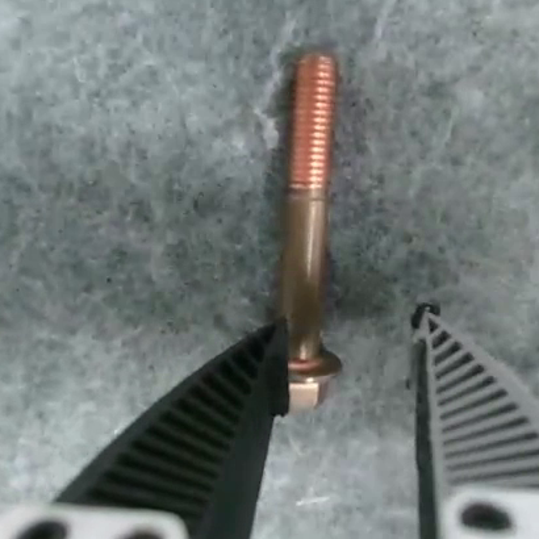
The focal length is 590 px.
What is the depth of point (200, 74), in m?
0.123
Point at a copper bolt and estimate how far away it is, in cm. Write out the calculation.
Location: (306, 224)
Edge pixels: (307, 54), (310, 406)
Apparent size = sqrt((310 - 307)^2 + (406 - 54)^2) = 352 px
True size: about 7.2 cm
Distance from the camera = focal length * true size / apparent size = 590 * 7.2 / 352 = 12.1 cm
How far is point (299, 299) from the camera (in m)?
0.125
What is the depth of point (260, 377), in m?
0.110
